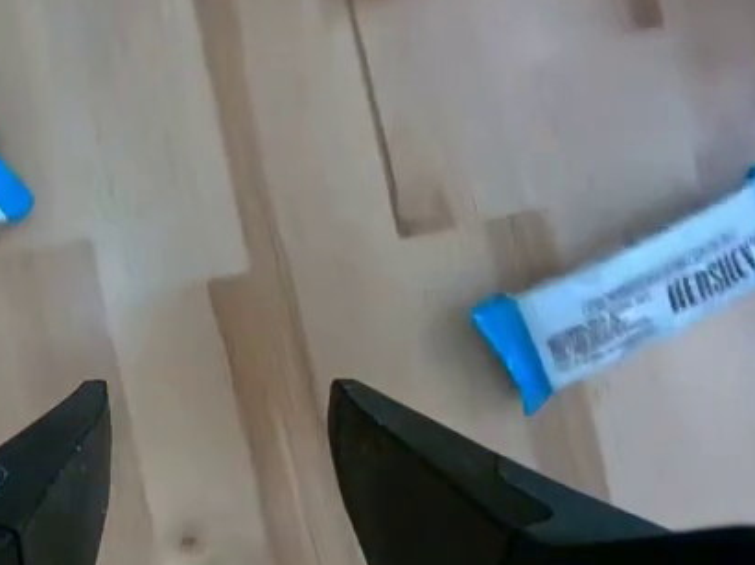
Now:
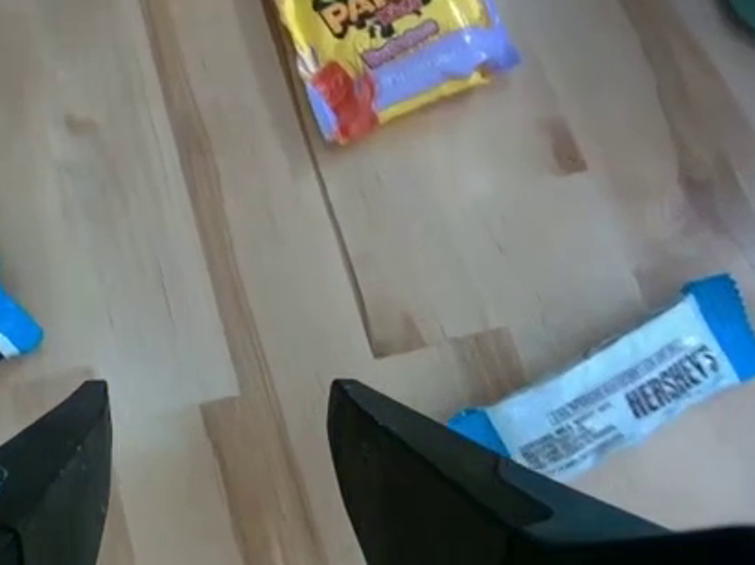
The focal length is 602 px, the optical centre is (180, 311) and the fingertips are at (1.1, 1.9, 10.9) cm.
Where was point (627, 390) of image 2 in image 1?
[669, 281]
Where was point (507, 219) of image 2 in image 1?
[563, 84]
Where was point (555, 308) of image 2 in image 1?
[602, 191]
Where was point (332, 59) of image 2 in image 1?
out of view
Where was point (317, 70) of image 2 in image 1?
out of view
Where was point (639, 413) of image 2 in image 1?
[678, 306]
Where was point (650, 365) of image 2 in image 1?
[700, 254]
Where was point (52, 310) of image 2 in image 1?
[43, 172]
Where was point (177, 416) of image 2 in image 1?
[182, 292]
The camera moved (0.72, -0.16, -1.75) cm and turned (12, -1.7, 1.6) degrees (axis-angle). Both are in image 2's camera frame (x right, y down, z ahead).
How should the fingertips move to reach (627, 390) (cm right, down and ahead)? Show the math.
In image 1: (669, 281)
Lens distortion: small
Without the rotation = (669, 281) rotated by (-12, 1.7, -1.6) degrees = (705, 394)
Shift in x = 705 - 627 = 78 px
Pixels from centre = 705 - 180 = 525 px
Depth = (focal length * move right - pixels from centre * move ahead) / shift = (602 * 0.72 - 525 * (-1.75)) / 78 = (433.44 - (-918.75)) / 78 = 1352.19 / 78 = 17.3 cm
Right of the camera ≈ 13.1 cm
Down from the camera ≈ 2.3 cm
Offset = (right, down, depth) - fingertips = (13.1, 2.3, 17.3) - (1.1, 1.9, 10.9) = (12.0, 0.4, 6.4) cm
Between the fingers? no
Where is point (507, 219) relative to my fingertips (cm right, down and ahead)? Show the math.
In image 1: (563, 84)
Lens distortion: small
Without the rotation = (563, 84) rotated by (-12, 1.7, -1.6) degrees = (562, 206)
Shift in x = 562 - 507 = 55 px
Pixels from centre = 562 - 180 = 382 px
Depth = (focal length * move right - pixels from centre * move ahead) / shift = (602 * 0.72 - 382 * (-1.75)) / 55 = (433.44 - (-668.5)) / 55 = 1101.94 / 55 = 20.0 cm
Right of the camera = (x - centre x) * depth / focal length = (507 - 180) * 20.0 / 602 = 10.9 cm
Down from the camera = (y - centre y) * depth / focal length = (219 - 311) * 20.0 / 602 = -3.1 cm
Offset = (right, down, depth) - fingertips = (10.9, -3.1, 20.0) - (1.1, 1.9, 10.9) = (9.8, -5.0, 9.1) cm
Between the fingers? no
